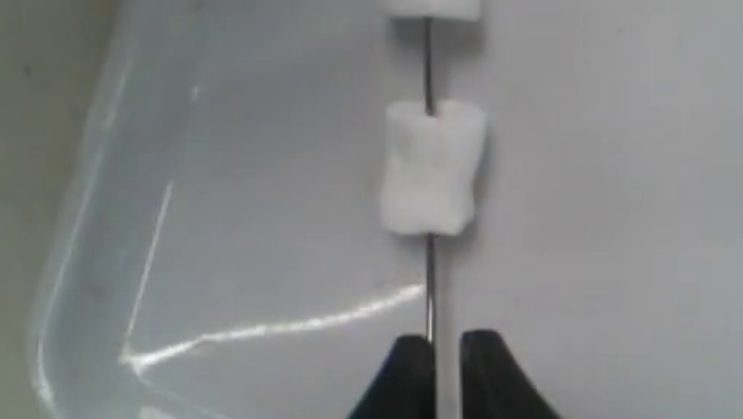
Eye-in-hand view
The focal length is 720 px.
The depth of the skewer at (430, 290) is 16.7 centimeters.
